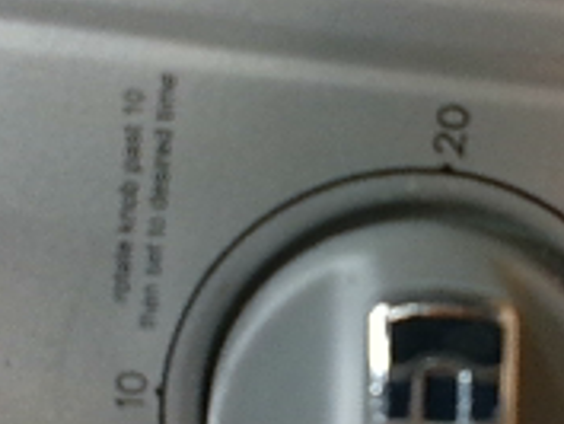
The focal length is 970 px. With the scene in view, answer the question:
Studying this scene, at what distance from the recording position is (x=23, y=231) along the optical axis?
0.082 m

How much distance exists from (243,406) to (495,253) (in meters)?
0.024

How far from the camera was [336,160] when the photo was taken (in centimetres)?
8.0

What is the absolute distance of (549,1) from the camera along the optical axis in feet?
0.258

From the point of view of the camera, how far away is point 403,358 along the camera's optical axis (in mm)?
74

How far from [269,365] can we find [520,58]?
32 mm

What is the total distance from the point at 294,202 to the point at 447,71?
0.017m

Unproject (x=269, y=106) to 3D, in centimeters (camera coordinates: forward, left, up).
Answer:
(7.9, 0.1, 0.9)

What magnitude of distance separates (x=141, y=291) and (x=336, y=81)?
0.079 ft

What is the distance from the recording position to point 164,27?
7.8cm

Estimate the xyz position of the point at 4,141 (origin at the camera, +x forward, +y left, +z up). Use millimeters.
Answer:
(81, 22, 6)

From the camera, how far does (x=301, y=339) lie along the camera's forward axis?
0.079 metres

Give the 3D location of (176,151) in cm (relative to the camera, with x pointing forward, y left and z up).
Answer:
(8.0, 0.9, 0.5)

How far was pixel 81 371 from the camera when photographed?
8.5 centimetres

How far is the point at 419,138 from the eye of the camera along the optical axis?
80 millimetres

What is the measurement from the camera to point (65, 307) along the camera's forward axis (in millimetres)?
83
